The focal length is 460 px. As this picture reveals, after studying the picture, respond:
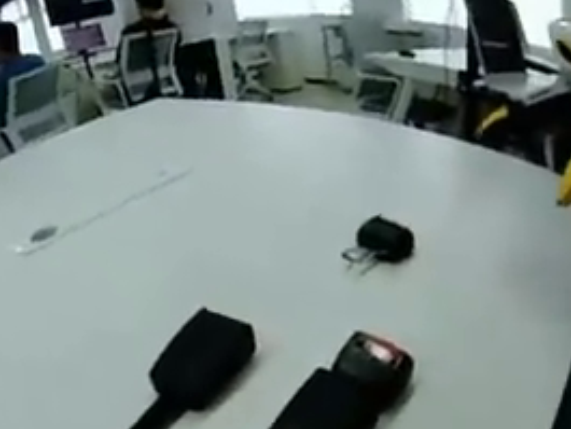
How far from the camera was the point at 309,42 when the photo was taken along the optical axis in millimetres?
4504

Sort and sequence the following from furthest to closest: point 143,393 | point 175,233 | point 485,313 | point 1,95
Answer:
point 1,95 → point 175,233 → point 485,313 → point 143,393

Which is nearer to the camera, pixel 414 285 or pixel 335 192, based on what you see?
pixel 414 285

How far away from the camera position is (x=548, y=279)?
44.1 cm

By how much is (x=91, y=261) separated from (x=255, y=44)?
4160mm

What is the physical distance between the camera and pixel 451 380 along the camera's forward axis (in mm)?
317

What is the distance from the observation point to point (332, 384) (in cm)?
27.2

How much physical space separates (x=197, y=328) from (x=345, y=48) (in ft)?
14.87

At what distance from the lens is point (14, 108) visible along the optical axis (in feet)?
6.55

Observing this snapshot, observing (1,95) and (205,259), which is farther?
(1,95)

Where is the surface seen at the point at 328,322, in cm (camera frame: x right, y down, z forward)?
(3.7, 8.7, 37.5)

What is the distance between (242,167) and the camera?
27.51 inches

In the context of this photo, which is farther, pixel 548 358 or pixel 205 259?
pixel 205 259

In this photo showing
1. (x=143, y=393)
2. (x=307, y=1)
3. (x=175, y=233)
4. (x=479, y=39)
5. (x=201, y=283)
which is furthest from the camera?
(x=307, y=1)

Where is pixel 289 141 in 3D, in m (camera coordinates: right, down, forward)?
(0.012, -0.128, 0.799)

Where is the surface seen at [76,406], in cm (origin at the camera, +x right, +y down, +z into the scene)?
(-15.3, 13.9, 29.0)

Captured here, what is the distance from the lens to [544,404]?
29.5cm

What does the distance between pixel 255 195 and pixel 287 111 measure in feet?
1.47

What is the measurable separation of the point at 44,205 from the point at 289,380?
51.0 centimetres

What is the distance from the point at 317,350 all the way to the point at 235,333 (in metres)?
0.07

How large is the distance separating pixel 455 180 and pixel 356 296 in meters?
0.34

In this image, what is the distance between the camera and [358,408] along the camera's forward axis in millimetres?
257

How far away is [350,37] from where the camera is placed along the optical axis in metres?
4.39
